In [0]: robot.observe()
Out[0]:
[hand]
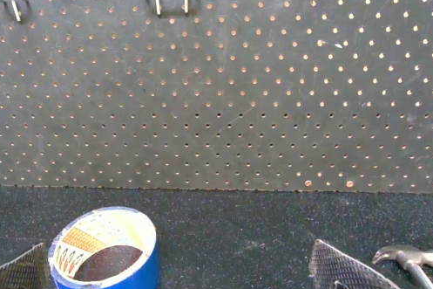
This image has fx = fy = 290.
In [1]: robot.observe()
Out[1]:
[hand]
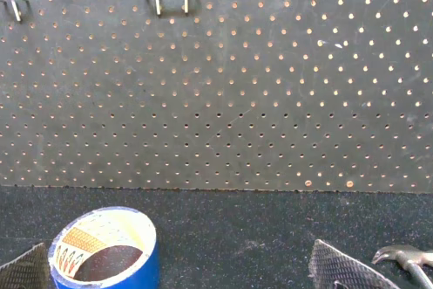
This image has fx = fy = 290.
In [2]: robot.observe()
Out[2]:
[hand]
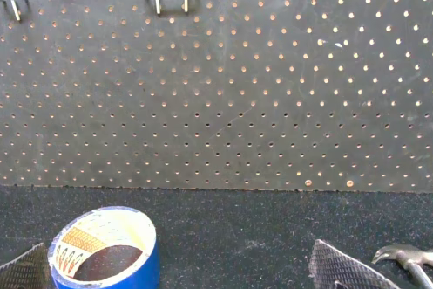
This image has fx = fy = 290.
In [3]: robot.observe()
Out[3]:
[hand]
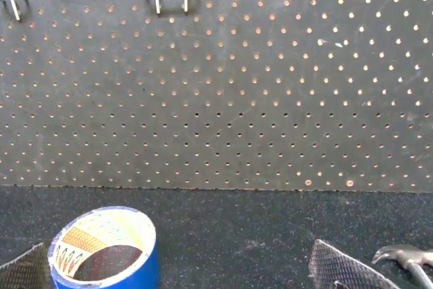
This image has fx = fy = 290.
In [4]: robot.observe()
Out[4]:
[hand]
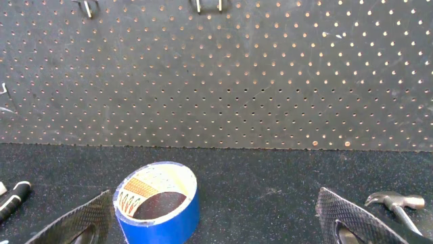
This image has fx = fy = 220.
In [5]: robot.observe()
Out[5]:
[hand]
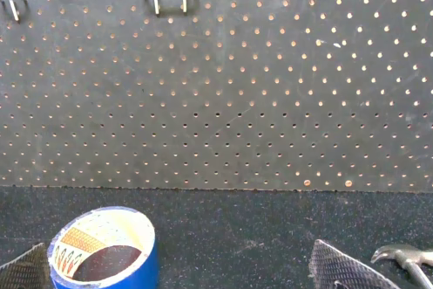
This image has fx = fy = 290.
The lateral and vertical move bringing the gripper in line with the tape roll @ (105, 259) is 8cm left and 15cm down.
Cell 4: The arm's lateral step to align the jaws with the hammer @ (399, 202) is 22cm right.
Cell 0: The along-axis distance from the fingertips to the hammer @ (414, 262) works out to 11cm.
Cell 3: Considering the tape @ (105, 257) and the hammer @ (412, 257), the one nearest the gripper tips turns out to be the tape.
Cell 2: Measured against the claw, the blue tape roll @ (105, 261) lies left.
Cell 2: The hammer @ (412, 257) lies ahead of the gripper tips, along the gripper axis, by 12cm.
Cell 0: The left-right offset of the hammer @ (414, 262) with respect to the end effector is 21cm right.
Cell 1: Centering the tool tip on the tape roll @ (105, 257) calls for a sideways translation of 8cm left.
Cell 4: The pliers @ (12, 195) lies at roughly 30cm from the camera.
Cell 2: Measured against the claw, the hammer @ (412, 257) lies right.
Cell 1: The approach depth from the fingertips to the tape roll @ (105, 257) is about 13cm.
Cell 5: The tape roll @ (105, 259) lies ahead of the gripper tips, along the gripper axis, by 13cm.
